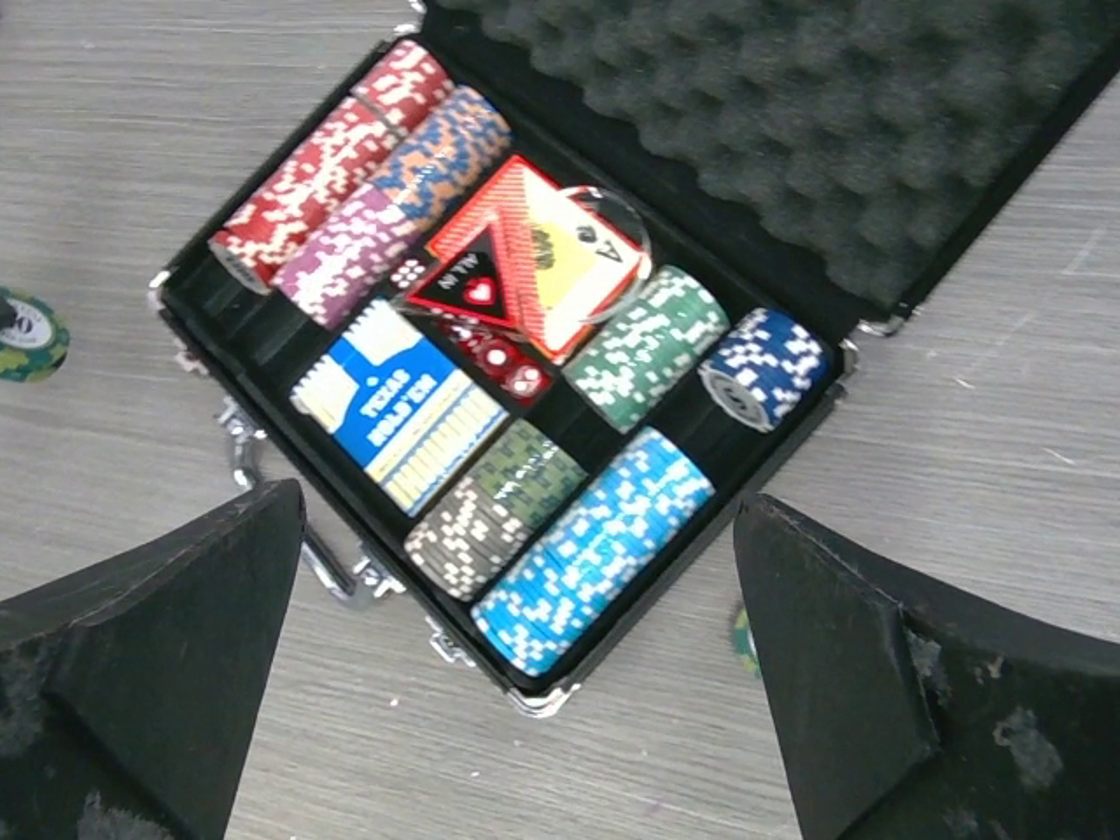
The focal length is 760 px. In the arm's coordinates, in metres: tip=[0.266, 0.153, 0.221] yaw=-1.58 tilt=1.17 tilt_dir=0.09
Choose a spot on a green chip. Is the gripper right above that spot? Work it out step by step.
Green chip: pixel (20, 354)
Where the gripper would land: (613, 573)
Offset right in the image ~ -0.221 m
Offset up in the image ~ 0.080 m
Image right, in the arm's axes = (cos(yaw), sin(yaw)) = (cos(-1.58), sin(-1.58)) = (-0.009, -1.000)
Image up, in the arm's axes = (-sin(yaw), cos(yaw)) = (1.000, -0.009)
Move = offset right * image right + offset up * image up = -0.221 * (-0.009, -1.000) + 0.080 * (1.000, -0.009) = (0.082, 0.220) m
Goal = tip + move = (0.266, 0.153) + (0.082, 0.220) = (0.348, 0.373) m
Length of the move = sqrt(0.082**2 + 0.220**2) = 0.235 m
Lined up (within 0.02 m)? 0.235 >= 0.02, so no
